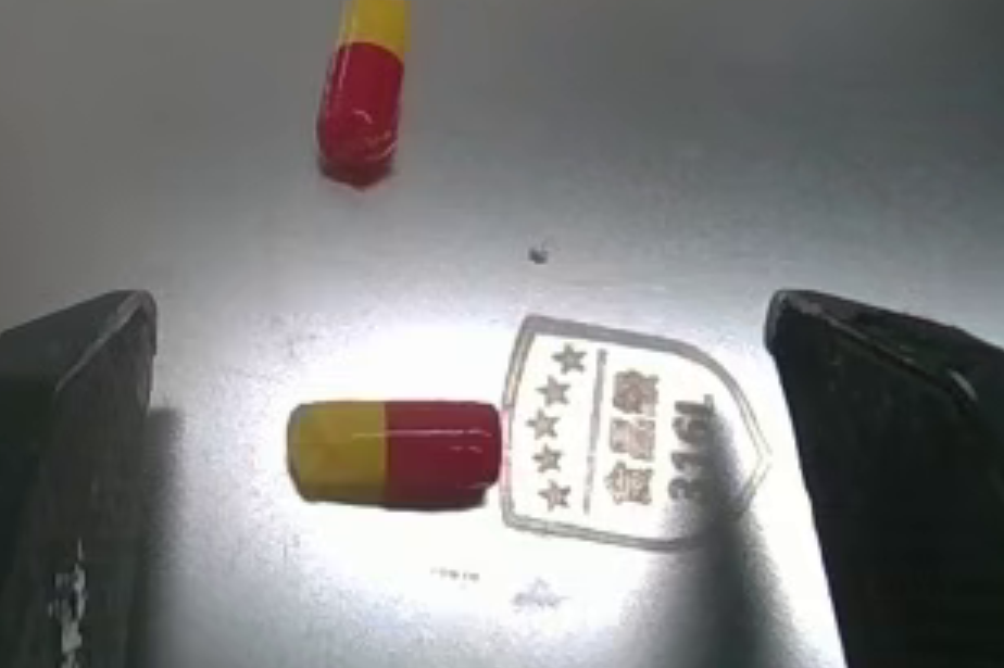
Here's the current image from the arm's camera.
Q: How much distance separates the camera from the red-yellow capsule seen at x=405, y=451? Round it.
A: From where the picture was taken, the red-yellow capsule seen at x=405, y=451 is about 0.11 m away.
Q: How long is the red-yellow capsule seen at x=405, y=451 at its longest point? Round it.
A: Taking its longest dimension, the red-yellow capsule seen at x=405, y=451 measures about 0.02 m.
